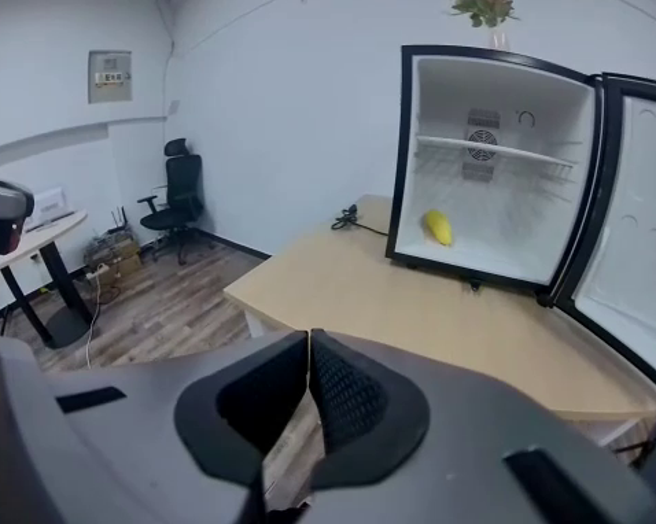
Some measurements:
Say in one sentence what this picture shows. A gripper faces a light wooden table holding an open mini fridge with a yellow item inside, in a room with white walls.
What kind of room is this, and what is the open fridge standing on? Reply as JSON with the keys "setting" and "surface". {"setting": "office-like room", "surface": "light wooden table"}
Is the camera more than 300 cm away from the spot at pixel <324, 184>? no
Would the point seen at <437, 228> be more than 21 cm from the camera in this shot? yes
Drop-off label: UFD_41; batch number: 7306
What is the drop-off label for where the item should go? The drop-off label is UFD_41.
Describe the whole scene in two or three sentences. A small black-framed fridge with a white interior stands open on a light wooden table, with a yellow object on its floor. Behind it are plain white walls, and to the left there is a black office chair and another table on a wood-look floor. The grey and black gripper fills the bottom of the view.
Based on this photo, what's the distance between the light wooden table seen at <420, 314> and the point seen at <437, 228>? 24 cm
